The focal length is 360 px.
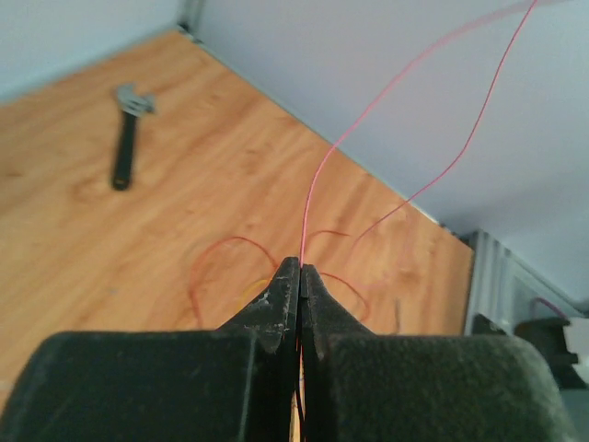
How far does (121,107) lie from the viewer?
0.514 m

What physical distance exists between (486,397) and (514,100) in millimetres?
658

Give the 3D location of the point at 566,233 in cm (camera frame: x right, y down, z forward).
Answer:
(50.4, 1.7, 67.2)

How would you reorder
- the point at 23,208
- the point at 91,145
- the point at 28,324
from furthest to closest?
the point at 91,145
the point at 23,208
the point at 28,324

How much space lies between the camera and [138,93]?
544mm

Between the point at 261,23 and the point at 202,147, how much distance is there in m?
0.297

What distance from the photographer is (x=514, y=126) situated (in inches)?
23.17

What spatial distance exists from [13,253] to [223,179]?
0.866 feet

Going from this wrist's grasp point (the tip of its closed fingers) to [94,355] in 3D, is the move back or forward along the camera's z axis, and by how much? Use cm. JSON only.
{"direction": "back", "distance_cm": 11.6}

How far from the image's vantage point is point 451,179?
70.0 centimetres

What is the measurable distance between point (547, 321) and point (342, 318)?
47.6cm

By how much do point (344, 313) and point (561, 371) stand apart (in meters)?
0.470

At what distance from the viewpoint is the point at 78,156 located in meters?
0.450

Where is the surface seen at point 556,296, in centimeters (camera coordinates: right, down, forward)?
(53.9, 15.3, 74.7)

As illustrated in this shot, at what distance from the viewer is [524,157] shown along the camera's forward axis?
614mm

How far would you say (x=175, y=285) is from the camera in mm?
419

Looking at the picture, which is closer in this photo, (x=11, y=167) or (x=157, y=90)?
(x=11, y=167)

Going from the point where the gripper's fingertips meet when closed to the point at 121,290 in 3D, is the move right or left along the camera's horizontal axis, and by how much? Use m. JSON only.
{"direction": "left", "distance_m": 0.195}

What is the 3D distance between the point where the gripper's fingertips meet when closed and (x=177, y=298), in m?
0.306

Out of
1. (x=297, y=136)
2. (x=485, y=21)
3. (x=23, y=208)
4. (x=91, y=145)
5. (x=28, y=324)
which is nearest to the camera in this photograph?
(x=28, y=324)

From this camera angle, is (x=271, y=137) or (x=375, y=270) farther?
(x=271, y=137)

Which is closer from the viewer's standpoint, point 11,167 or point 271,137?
point 11,167

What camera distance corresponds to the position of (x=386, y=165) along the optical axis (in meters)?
0.737

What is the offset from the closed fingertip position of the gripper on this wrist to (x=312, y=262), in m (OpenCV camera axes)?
(0.018, 0.037, 0.371)

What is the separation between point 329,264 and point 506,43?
416mm

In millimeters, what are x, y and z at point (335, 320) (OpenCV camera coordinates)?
(8, 23, 86)

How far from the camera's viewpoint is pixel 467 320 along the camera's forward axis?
59.5cm
